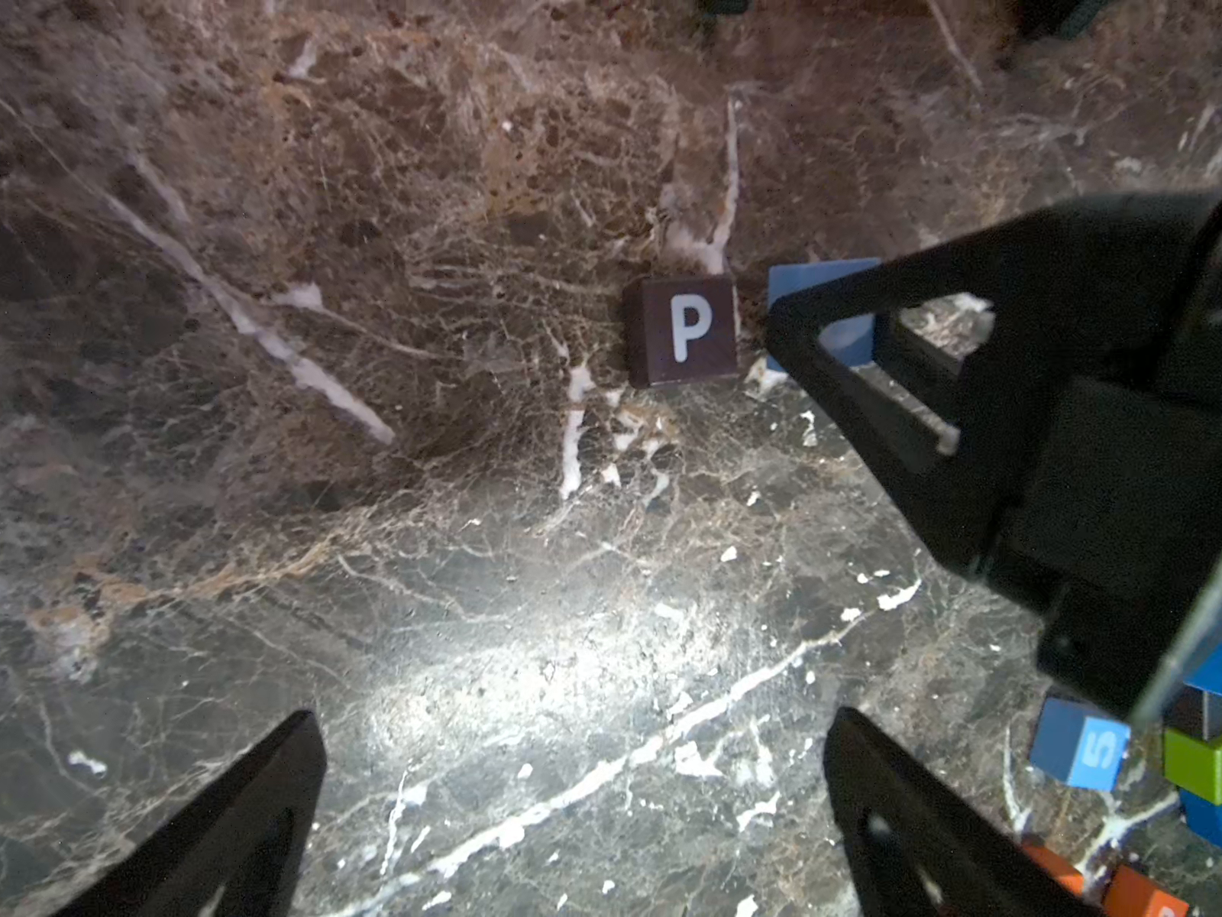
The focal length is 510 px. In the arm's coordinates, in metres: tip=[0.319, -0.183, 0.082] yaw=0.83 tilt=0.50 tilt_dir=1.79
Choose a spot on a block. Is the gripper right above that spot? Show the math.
Block: at (1081, 740)
Spot straight below the gripper: (509, 607)
Error right in the picture ≈ 0.241 m
Error up in the picture ≈ -0.077 m
Picture right, in the arm's axes = (cos(yaw), sin(yaw)) = (cos(0.83), sin(0.83)) = (0.675, 0.738)
Picture up, in the arm's axes = (-sin(yaw), cos(yaw)) = (-0.738, 0.675)
Move = error right × picture right + error up × picture up = 0.241 × (0.675, 0.738) + (-0.077) × (-0.738, 0.675) = (0.220, 0.126) m
New position = tip + move = (0.319, -0.183) + (0.220, 0.126) = (0.539, -0.057) m
Length of the move = √(0.220² + 0.126²) = 0.254 m
Lined up (within 0.02 m)? 0.254 ≥ 0.02, so no
